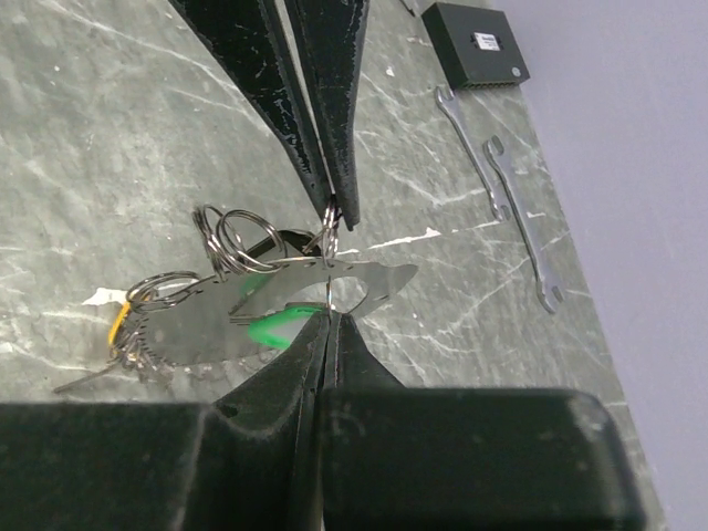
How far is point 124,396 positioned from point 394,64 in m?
0.413

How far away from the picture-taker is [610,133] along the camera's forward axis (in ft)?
1.999

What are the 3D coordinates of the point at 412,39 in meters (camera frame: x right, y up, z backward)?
(0.066, 0.258, -0.544)

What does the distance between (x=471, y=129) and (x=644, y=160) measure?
220 mm

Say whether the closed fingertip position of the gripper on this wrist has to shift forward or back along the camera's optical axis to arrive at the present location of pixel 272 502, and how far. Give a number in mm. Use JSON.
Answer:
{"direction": "back", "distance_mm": 93}

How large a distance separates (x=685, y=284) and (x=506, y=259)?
0.753ft

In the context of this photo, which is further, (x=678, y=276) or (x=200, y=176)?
(x=678, y=276)

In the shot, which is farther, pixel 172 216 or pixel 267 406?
pixel 172 216

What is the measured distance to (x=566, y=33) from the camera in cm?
62.8

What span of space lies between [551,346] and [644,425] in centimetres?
20.8

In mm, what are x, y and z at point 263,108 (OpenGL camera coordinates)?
(-22, 38, -116)

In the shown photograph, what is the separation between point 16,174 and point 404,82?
377mm

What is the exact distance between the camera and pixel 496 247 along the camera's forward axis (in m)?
0.542

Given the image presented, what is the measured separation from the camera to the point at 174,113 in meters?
0.339

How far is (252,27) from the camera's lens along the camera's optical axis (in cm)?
10.0

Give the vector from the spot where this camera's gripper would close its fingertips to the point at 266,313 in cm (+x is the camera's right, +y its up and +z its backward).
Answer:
(-2.4, 0.1, -1.6)

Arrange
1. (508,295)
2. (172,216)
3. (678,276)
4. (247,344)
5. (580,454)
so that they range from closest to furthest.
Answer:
1. (580,454)
2. (247,344)
3. (172,216)
4. (508,295)
5. (678,276)

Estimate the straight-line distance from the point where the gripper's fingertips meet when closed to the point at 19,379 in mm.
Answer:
198

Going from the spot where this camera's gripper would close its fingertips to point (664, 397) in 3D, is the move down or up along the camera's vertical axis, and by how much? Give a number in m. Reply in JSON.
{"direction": "down", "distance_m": 0.152}

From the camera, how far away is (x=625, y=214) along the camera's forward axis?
2.008 ft

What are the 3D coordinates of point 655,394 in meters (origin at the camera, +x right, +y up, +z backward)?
(0.391, -0.167, -0.619)

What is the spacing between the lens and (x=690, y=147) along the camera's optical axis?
548 millimetres

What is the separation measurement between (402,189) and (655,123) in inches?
13.54

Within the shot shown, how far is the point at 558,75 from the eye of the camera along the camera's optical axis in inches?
25.42

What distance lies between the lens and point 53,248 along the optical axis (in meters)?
0.271

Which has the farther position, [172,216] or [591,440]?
[172,216]

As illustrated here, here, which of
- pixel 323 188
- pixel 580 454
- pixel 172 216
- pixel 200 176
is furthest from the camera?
pixel 200 176
